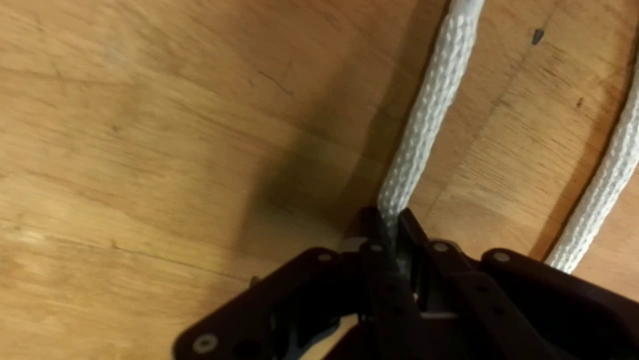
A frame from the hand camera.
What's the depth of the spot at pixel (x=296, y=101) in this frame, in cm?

Roughly 14.1 centimeters.

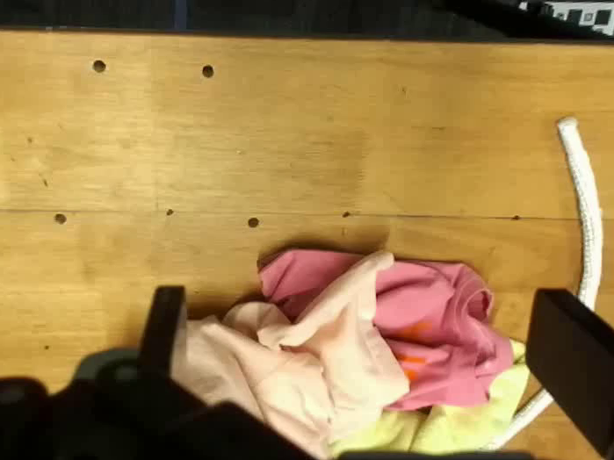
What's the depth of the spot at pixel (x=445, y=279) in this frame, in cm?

Roughly 55.7 centimeters.

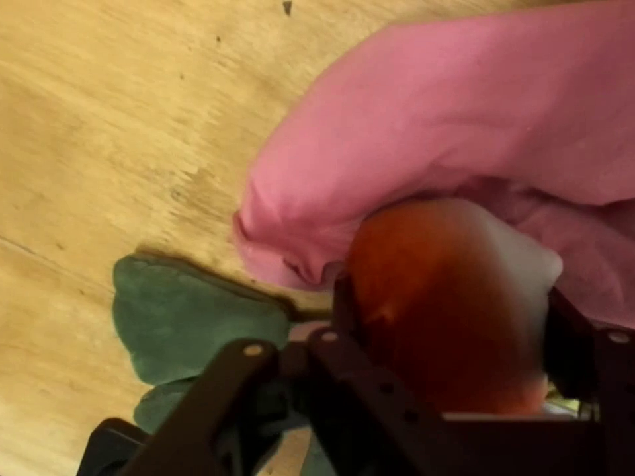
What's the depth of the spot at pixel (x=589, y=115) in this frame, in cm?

Roughly 13.2 centimeters.

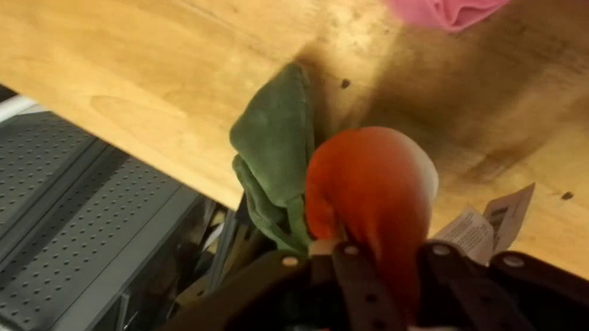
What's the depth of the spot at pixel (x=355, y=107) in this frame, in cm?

Roughly 26.1 centimeters.

